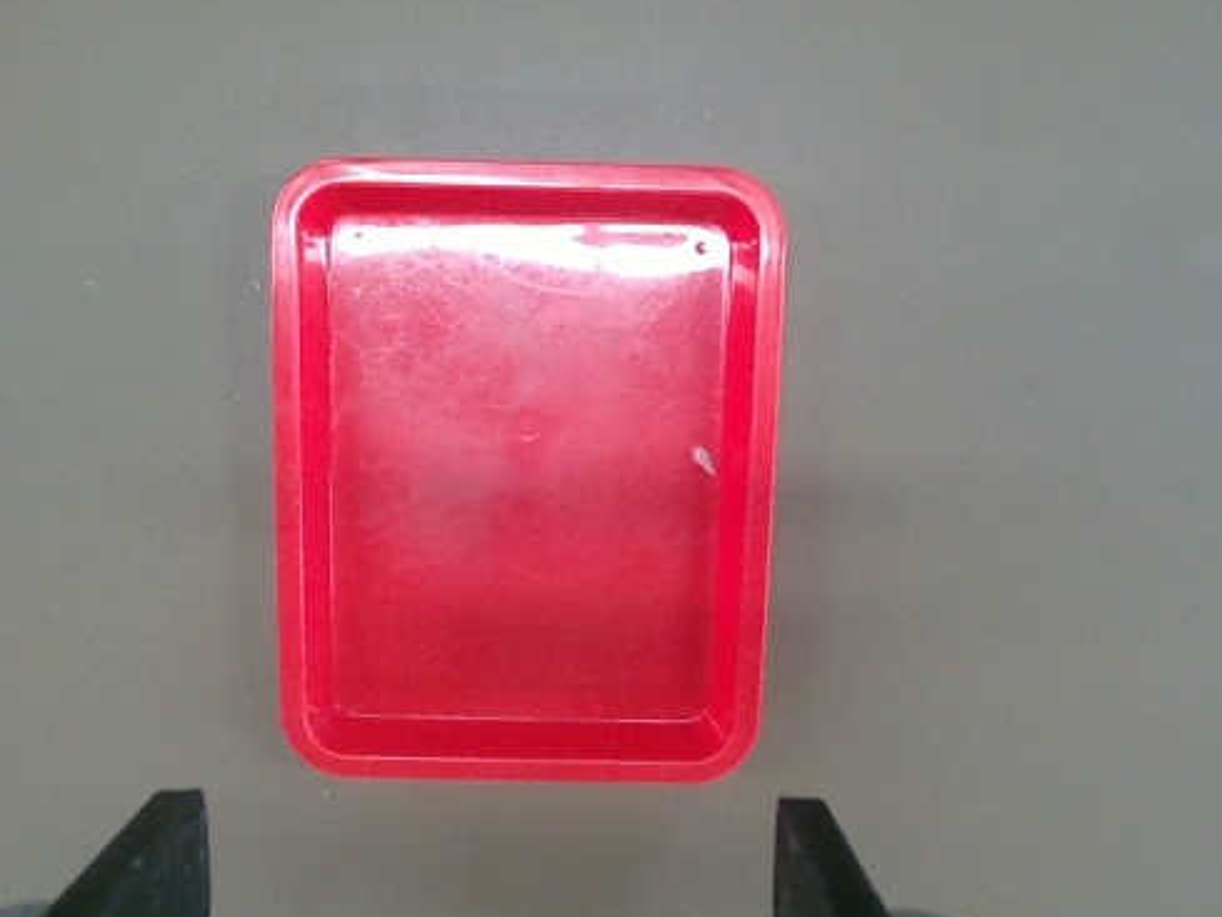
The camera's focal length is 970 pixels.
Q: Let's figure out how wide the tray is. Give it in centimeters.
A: 26.4 centimeters
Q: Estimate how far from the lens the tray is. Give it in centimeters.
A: 54.3 centimeters
